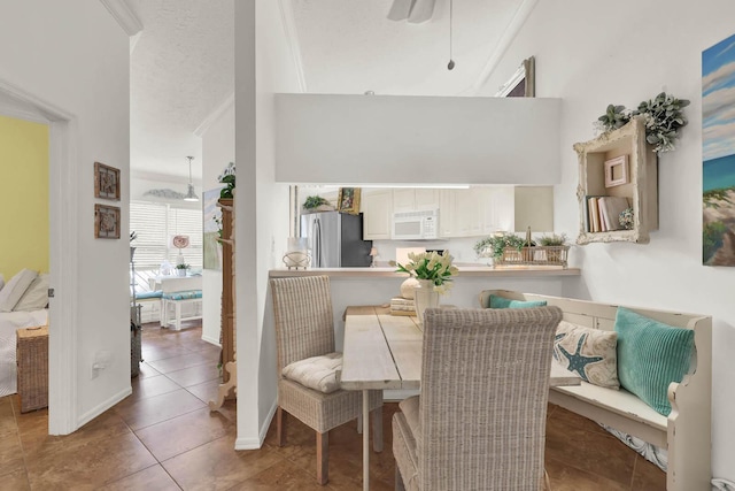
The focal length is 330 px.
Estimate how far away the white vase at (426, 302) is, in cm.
182.4
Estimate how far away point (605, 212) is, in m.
2.072
